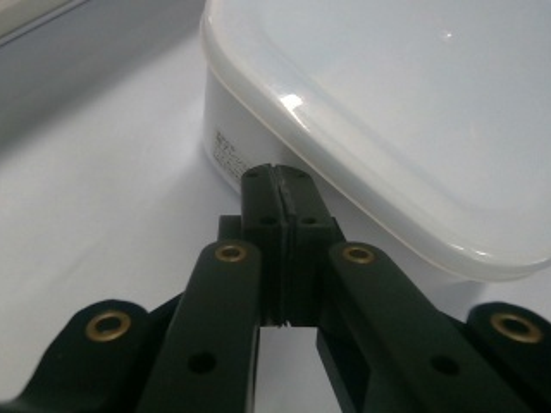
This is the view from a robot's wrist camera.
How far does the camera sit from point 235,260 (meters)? 0.075 meters
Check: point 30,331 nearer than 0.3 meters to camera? Yes
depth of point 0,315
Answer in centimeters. 11.1 centimeters
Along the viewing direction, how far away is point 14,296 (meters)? 0.114 meters
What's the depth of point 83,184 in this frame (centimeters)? 13.4 centimeters
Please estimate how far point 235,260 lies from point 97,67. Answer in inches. 5.0 inches
